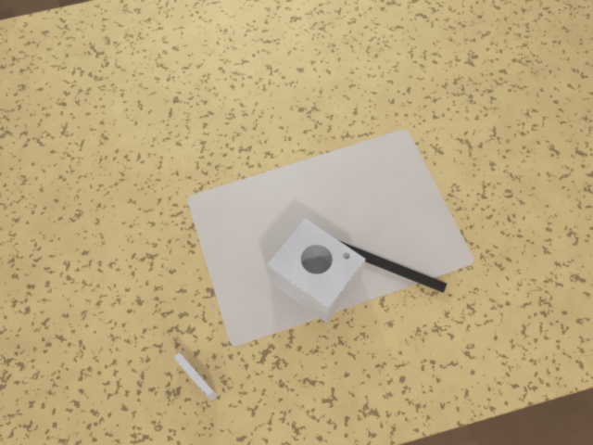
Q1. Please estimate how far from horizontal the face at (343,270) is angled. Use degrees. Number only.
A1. 0

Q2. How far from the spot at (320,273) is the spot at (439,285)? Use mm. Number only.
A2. 170

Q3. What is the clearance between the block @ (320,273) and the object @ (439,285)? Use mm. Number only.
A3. 5

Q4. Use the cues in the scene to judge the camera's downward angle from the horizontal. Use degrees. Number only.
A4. 65

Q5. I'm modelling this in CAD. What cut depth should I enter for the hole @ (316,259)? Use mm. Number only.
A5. 45

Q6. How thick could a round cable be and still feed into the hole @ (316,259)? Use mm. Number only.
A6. 42

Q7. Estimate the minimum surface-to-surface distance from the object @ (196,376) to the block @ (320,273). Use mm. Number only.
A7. 158

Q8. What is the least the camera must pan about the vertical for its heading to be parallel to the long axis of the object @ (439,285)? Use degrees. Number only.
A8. 63

